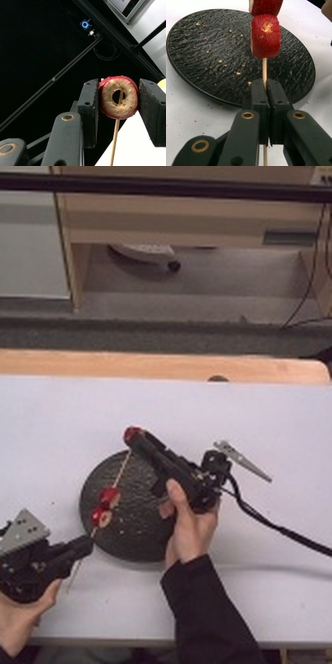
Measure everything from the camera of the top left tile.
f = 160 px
Q1. Estimate how far pixel column 0, row 35 lies from pixel column 135, row 55 in the physical scene.
(1) 0.50 metres
(2) 1.07 metres
A1. (2) 1.07 metres

Q2. In terms of depth, which comes first from the camera: pixel column 139, row 28 or pixel column 15, row 36?
(1) pixel column 15, row 36
(2) pixel column 139, row 28
A2. (1) pixel column 15, row 36

Q3. In this image, is pixel column 54, row 77 over 0.88 metres away from the camera?
(1) Yes
(2) No
A3. (1) Yes

